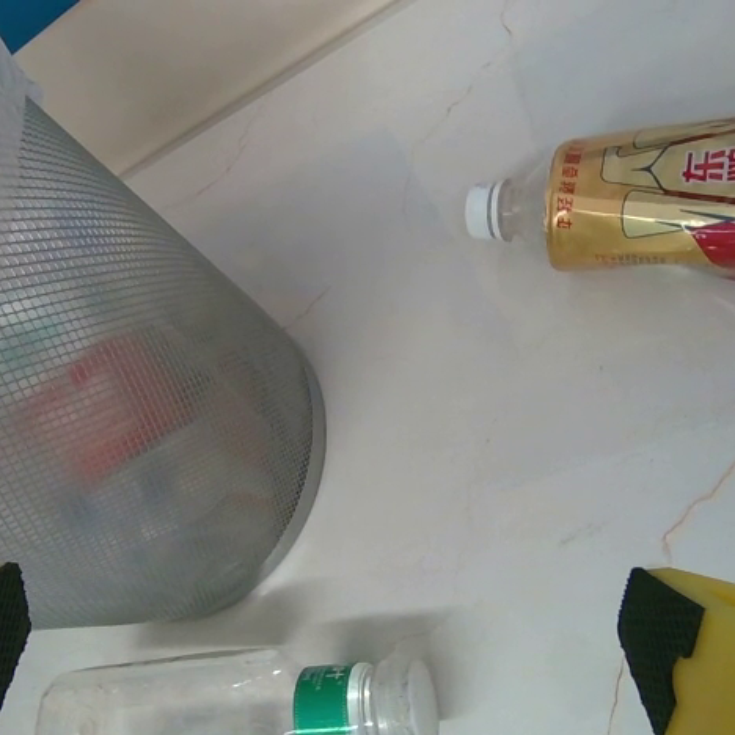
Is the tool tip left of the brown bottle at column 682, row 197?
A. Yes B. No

A

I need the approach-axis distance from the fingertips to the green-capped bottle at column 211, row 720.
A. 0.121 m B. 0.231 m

A

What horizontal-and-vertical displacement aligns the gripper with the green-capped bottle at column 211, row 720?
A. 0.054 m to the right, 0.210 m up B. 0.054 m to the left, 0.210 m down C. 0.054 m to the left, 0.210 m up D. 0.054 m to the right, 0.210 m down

B

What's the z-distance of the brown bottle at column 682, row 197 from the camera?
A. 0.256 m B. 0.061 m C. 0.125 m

A

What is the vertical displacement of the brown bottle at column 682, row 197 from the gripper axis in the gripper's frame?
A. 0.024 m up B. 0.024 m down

A

